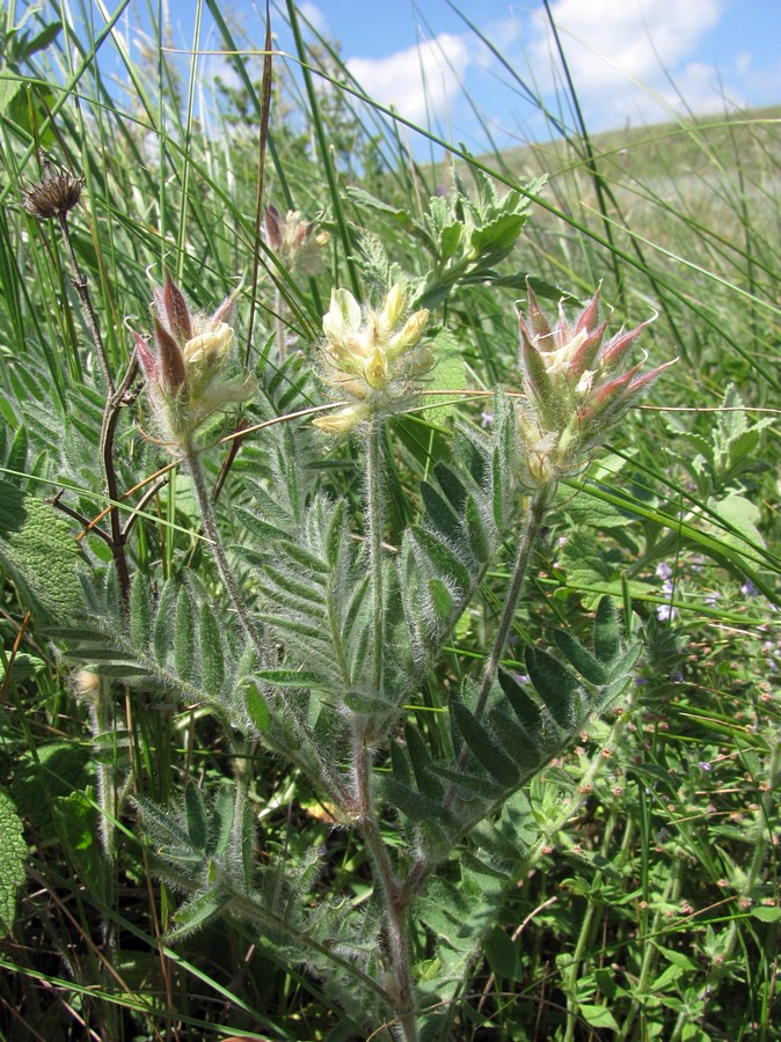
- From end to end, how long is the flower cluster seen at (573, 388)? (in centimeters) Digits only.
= 3.3
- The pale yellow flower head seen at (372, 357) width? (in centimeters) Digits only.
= 1.8
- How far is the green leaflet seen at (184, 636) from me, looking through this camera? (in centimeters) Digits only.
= 23.6
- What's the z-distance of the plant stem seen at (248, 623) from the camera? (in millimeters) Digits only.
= 234
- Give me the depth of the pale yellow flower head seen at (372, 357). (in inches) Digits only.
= 8.7
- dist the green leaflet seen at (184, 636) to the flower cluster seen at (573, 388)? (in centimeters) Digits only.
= 8.1
